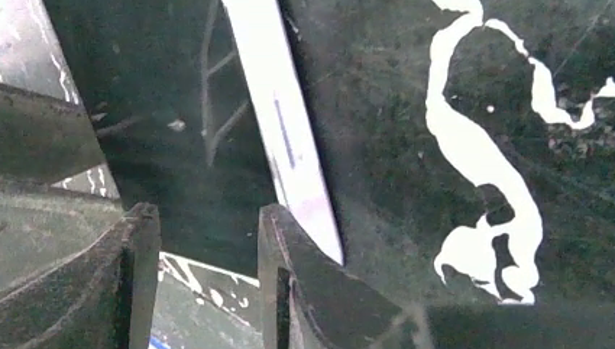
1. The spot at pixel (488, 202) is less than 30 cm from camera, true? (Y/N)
Y.
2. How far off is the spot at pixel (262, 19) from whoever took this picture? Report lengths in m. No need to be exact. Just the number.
0.14
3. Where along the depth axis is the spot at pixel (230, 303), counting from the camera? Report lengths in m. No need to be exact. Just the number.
0.24
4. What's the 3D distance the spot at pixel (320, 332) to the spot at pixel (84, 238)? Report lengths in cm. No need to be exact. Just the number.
11
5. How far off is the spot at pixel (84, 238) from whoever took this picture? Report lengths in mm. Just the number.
168
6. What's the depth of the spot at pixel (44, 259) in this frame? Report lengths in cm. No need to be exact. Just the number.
17
